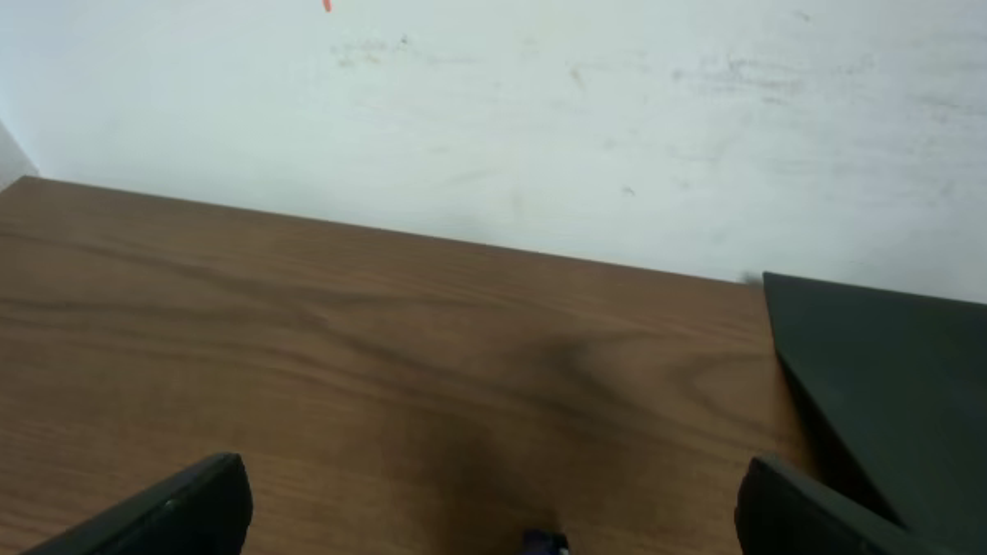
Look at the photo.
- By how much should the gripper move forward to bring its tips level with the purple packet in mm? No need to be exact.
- Measured along the approach axis, the fingertips are short of the purple packet by 111 mm.
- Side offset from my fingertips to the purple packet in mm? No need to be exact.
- Taken left-right from the claw, the purple packet is located 27 mm to the right.
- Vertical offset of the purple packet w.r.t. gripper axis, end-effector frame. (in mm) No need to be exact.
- Seen from the wrist camera, the purple packet sits off the gripper axis vertically, at 156 mm down.
